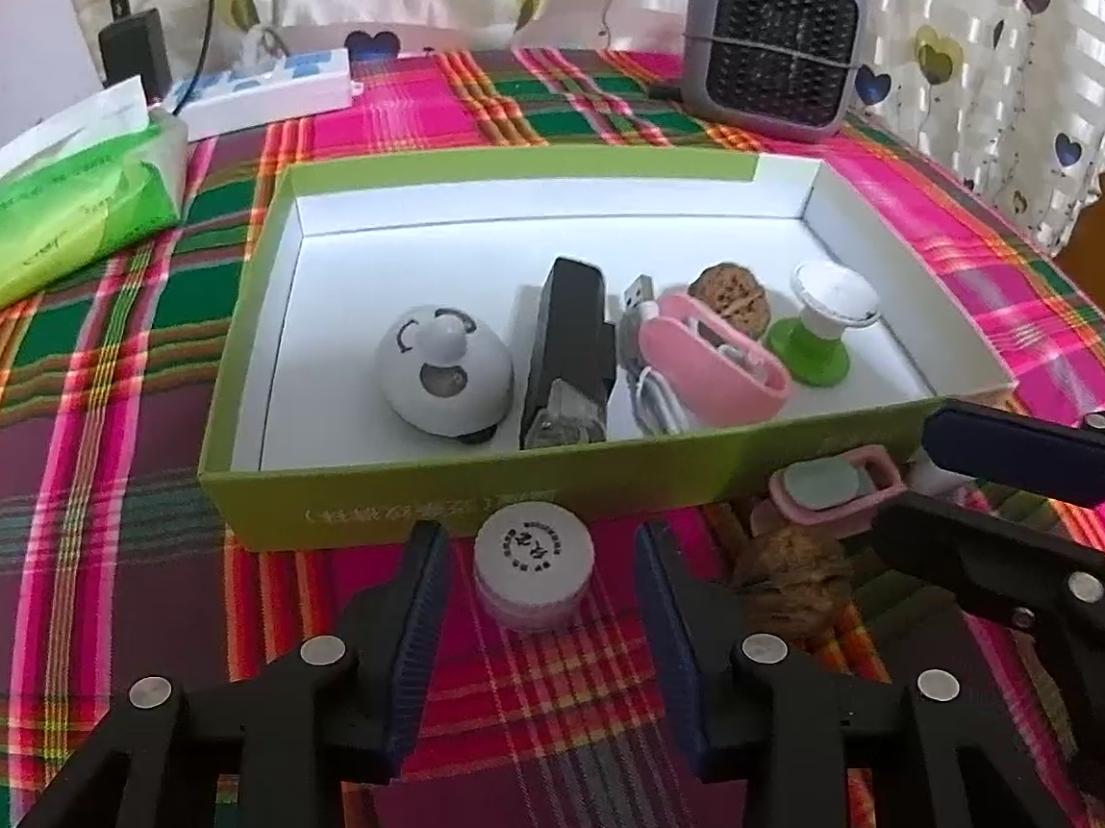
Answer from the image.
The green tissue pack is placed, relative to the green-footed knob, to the left in this shot.
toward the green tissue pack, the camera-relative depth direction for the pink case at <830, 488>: farther
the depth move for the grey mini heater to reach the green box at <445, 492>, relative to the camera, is closer
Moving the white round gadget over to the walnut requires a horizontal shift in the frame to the right.
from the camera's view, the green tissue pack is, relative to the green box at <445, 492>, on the left.
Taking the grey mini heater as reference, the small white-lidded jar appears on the left side in the photo.
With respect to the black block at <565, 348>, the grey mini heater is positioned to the right in the frame.
